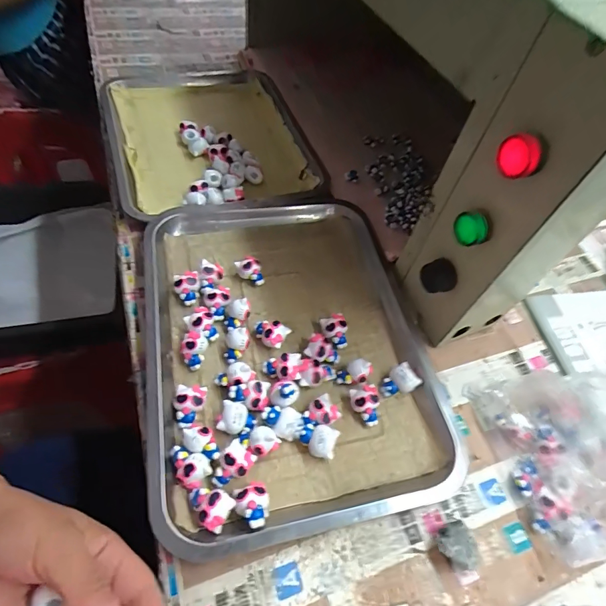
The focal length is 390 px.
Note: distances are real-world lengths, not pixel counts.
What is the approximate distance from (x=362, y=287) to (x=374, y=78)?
89.4 centimetres

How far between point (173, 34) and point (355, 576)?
3.066 feet

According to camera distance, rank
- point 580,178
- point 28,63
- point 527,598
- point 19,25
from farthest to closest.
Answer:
point 28,63 > point 19,25 > point 527,598 > point 580,178

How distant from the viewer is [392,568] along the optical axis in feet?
0.99

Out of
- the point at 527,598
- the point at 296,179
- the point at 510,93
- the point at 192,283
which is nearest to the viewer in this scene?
the point at 510,93

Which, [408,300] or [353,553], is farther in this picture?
[408,300]

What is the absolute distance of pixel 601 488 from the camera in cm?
31.1

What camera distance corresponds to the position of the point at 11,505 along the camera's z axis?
23.4cm

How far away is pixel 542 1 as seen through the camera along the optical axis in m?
0.24

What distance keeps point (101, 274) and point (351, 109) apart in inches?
34.11

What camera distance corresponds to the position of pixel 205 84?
684 mm

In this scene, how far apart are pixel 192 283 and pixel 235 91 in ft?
1.47

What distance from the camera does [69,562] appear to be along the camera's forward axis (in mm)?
219

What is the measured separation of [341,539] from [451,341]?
227 millimetres

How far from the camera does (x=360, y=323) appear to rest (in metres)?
0.42

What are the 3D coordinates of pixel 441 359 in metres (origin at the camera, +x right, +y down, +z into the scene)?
(0.146, 0.059, 0.411)

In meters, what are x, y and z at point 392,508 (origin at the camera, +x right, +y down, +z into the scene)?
(0.070, 0.160, 0.305)

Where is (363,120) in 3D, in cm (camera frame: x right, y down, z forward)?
(19.0, -57.1, 122.9)

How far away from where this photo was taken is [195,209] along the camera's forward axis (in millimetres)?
467

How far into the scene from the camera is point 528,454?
353 millimetres

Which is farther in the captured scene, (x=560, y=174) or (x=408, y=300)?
(x=408, y=300)

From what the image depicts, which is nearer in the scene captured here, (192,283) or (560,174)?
(560,174)

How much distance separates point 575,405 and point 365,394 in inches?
6.93
